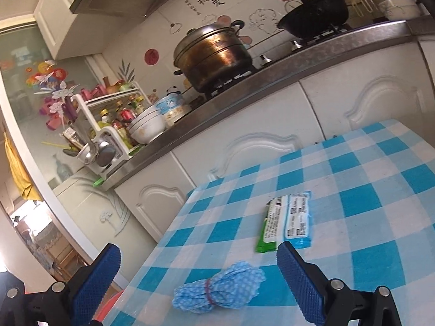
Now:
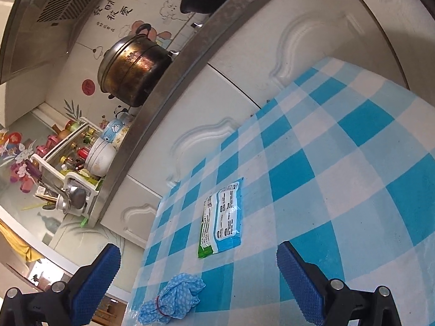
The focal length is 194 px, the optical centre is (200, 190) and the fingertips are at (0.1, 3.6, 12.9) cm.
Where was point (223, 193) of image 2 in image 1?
[294, 198]
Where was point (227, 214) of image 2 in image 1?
[299, 217]
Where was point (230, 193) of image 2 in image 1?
[302, 199]
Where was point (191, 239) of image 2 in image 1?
[243, 232]
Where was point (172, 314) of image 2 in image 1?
[228, 302]
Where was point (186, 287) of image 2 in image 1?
[253, 275]
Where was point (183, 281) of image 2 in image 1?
[249, 269]
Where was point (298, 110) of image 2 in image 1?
[366, 152]
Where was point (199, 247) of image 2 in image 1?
[259, 241]
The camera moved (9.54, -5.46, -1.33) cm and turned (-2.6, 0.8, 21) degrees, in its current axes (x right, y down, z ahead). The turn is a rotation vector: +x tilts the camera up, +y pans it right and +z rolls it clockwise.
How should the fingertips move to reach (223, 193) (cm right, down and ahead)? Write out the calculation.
Same point in image 1: (294, 198)
Lens distortion: too large to triangulate
Depth by eye ~ 27.4 cm
Right of the camera = (x - centre x) * depth / focal length = (223 - 200) * 27.4 / 194 = 3.2 cm
Down from the camera = (y - centre y) * depth / focal length = (193 - 190) * 27.4 / 194 = 0.4 cm
Offset = (right, down, depth) - fingertips = (3.2, 0.4, 27.4) - (0.1, 3.6, 12.9) = (3.1, -3.2, 14.5) cm
Would closing now pinch that exact spot? no
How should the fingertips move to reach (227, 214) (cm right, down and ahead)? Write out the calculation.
Same point in image 1: (299, 217)
Lens distortion: too large to triangulate
Depth by eye ~ 24.5 cm
Right of the camera = (x - centre x) * depth / focal length = (227 - 200) * 24.5 / 194 = 3.4 cm
Down from the camera = (y - centre y) * depth / focal length = (214 - 190) * 24.5 / 194 = 3.0 cm
Offset = (right, down, depth) - fingertips = (3.4, 3.0, 24.5) - (0.1, 3.6, 12.9) = (3.3, -0.6, 11.6) cm
Would closing now pinch that exact spot? no
